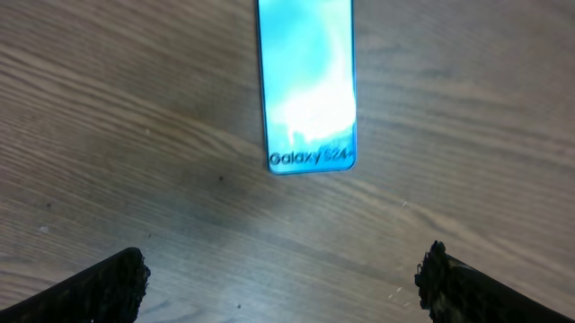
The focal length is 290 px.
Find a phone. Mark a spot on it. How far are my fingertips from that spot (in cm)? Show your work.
Where the fingertips would meet: pixel (285, 265), depth ≈ 9.5 cm
Phone: pixel (304, 26), depth ≈ 22.5 cm
Ahead = object depth - fingertip depth = 22.5 - 9.5 = 13.0 cm
Right of the fingertips ≈ 1.3 cm
Down from the fingertips ≈ -13.9 cm
Distance = √(ahead² + right² + down²) = √(13.0² + 1.3² + (-13.9)²) = 19.1 cm
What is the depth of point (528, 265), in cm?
29.7
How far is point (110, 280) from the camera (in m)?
0.078
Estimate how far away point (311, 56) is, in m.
0.229
